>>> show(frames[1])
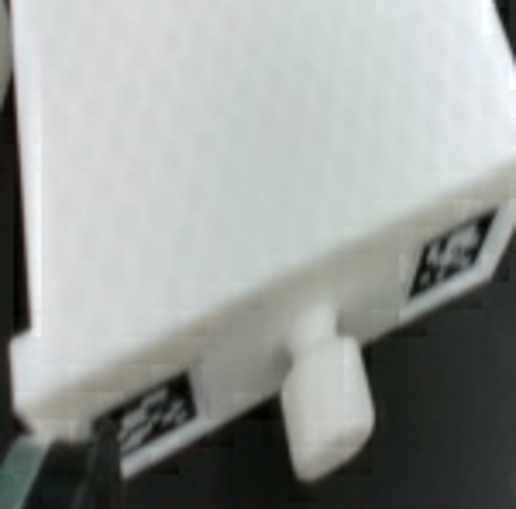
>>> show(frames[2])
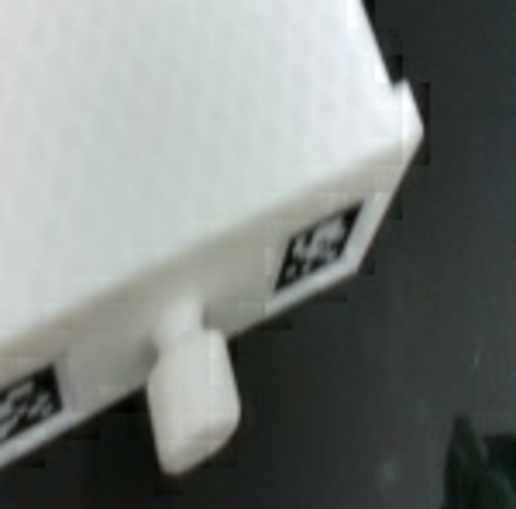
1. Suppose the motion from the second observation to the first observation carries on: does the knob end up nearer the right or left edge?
Right
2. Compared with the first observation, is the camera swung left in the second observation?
No
